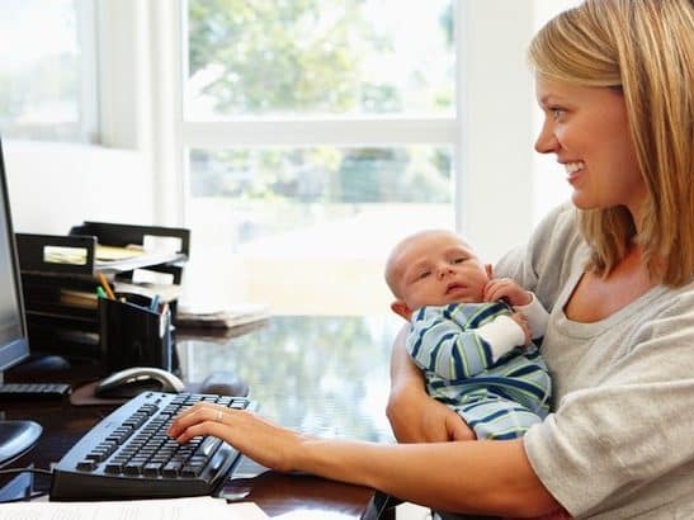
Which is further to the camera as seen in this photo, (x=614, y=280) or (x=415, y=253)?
(x=415, y=253)

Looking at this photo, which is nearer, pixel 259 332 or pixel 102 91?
pixel 259 332

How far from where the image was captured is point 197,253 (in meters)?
3.38

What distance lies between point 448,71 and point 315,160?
0.57 meters

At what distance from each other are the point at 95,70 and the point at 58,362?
1.53 m

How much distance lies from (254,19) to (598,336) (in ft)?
7.85

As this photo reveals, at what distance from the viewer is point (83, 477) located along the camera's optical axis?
1.04 meters

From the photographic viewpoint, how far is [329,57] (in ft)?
10.9

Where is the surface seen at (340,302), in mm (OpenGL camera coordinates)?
(-24, -157, -3411)

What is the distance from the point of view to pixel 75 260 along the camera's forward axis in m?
1.89

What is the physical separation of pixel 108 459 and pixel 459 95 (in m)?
2.41

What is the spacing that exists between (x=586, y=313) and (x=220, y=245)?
223cm

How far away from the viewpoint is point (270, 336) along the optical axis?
2.33m

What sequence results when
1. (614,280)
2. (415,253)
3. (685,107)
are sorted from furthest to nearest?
(415,253) → (614,280) → (685,107)

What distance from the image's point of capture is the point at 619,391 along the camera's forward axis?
1.04 metres

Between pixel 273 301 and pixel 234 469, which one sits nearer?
pixel 234 469

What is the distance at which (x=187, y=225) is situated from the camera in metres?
3.43

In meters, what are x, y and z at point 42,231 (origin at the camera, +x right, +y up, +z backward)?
(-0.76, 0.07, -2.29)

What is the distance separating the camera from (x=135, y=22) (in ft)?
10.2

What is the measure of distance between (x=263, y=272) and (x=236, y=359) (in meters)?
1.41

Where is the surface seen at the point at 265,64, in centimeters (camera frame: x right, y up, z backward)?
(-30, 71, -335)

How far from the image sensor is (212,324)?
2.41 m

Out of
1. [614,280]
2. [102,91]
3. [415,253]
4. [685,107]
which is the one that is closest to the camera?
[685,107]
